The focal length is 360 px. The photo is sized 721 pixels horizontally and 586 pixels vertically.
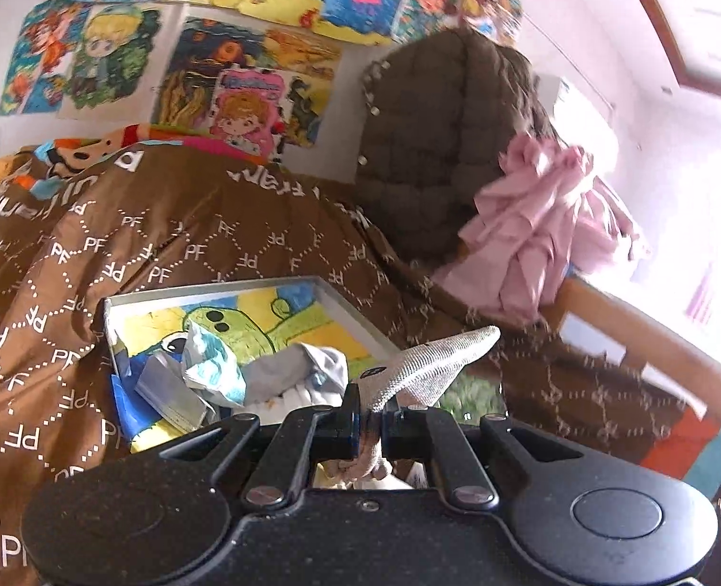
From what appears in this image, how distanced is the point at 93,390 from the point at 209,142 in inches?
23.96

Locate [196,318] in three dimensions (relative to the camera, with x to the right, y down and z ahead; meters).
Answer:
(-0.224, 0.034, 0.452)

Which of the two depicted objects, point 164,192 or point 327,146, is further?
point 327,146

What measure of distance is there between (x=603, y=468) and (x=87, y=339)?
1.429ft

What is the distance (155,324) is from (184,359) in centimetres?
12.2

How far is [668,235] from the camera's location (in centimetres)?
188.5

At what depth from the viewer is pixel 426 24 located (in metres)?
1.047

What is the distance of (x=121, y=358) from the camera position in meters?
0.306

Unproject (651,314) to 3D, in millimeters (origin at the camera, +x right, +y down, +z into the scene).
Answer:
(520, 32, 484)

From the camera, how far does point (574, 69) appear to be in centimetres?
147.3

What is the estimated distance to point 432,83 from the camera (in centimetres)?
76.9

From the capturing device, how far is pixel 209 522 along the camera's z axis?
0.049 metres

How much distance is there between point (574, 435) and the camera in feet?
1.227

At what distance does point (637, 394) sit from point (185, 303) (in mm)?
659

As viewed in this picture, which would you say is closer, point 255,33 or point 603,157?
point 255,33

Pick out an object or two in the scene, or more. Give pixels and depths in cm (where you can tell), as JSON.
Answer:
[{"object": "blue-white pack", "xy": [213, 365], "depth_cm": 31.7}, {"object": "crumpled grey cloth", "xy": [290, 373], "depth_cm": 35.5}, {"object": "shallow grey tray", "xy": [351, 312], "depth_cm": 56.0}, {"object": "grey linen drawstring pouch", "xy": [432, 365]}, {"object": "wooden rail", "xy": [651, 340], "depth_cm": 45.3}, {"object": "pink garment", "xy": [542, 236], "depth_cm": 58.6}]

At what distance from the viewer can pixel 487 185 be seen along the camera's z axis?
705mm

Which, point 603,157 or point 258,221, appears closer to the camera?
point 258,221
